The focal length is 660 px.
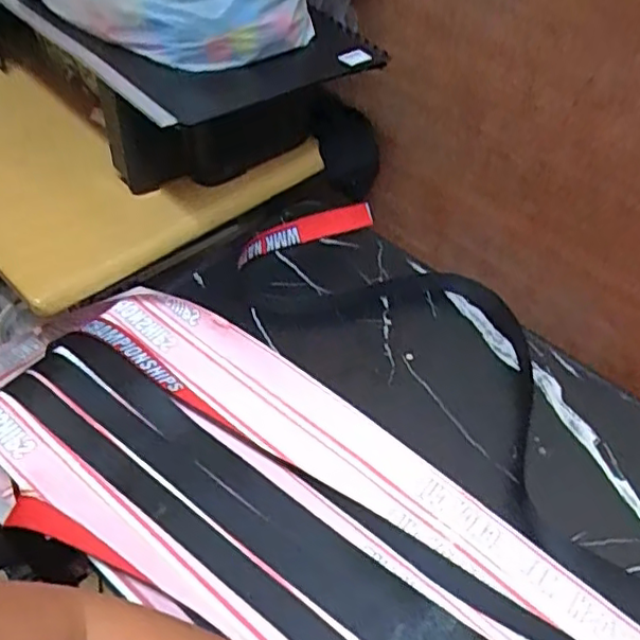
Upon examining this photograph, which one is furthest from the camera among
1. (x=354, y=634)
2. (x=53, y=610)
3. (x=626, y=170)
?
(x=626, y=170)

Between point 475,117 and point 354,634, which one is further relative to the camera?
point 475,117

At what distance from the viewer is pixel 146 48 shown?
2.024 feet

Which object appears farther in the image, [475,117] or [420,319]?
[475,117]

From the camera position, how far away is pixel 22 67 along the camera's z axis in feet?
2.828

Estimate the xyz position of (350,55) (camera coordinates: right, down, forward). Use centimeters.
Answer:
(2.8, -24.8, 61.9)

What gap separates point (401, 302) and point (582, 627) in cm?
30.4

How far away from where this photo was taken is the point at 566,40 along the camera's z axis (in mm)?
597

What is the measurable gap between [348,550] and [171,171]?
1.466 feet

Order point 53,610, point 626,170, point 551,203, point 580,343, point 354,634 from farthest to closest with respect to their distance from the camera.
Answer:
point 580,343 > point 551,203 > point 626,170 > point 354,634 > point 53,610

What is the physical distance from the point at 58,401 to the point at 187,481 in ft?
0.422

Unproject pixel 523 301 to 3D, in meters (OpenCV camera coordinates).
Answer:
(0.234, -0.021, 0.756)

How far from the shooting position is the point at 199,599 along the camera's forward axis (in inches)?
17.03

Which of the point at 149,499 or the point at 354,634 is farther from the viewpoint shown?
the point at 149,499

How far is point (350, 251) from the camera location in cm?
65.3

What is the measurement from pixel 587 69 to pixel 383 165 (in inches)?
10.77

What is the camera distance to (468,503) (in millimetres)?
487

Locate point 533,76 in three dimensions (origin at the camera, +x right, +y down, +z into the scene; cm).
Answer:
(20.4, -23.2, 63.1)

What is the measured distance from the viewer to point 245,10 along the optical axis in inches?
23.07

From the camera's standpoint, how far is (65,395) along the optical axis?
20.84 inches

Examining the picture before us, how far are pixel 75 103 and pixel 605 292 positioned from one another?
2.244ft

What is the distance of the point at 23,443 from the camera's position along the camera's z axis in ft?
1.627

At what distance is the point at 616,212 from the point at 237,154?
1.263ft
